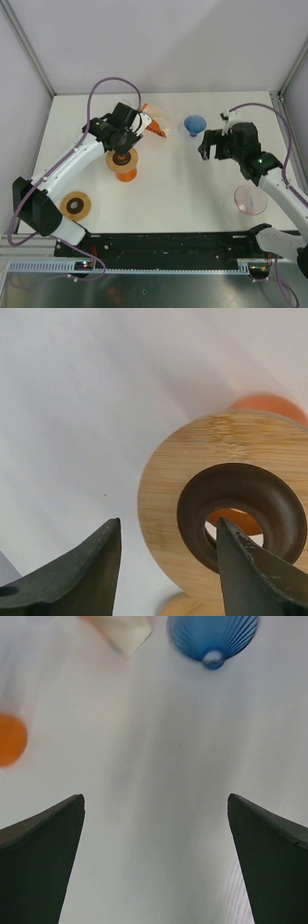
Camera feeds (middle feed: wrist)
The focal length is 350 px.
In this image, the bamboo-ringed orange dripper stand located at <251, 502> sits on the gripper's right.
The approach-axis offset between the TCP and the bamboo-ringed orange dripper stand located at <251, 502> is 0.7 in.
